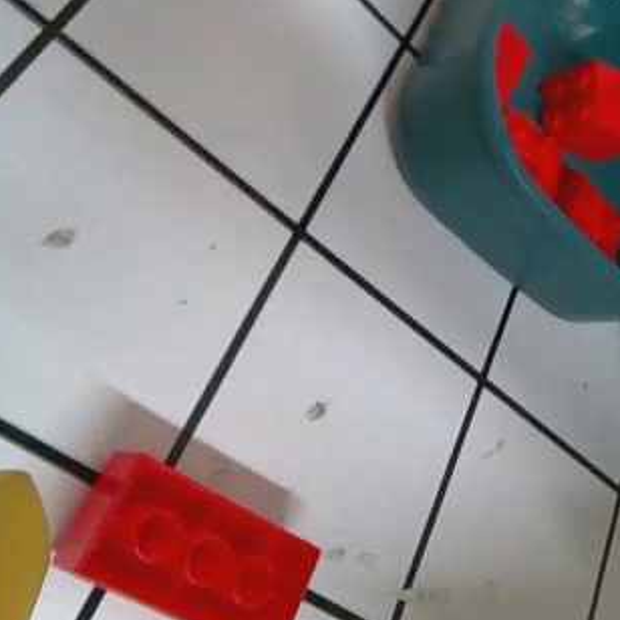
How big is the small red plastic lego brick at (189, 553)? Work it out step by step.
Actual size: about 6.6 cm
Endpoints: (86, 502), (296, 607)
Size in pixels = sqrt((296 - 86)^2 + (607 - 502)^2) = 235 px
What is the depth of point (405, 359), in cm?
29.6
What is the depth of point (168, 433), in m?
0.232
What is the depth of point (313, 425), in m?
0.265
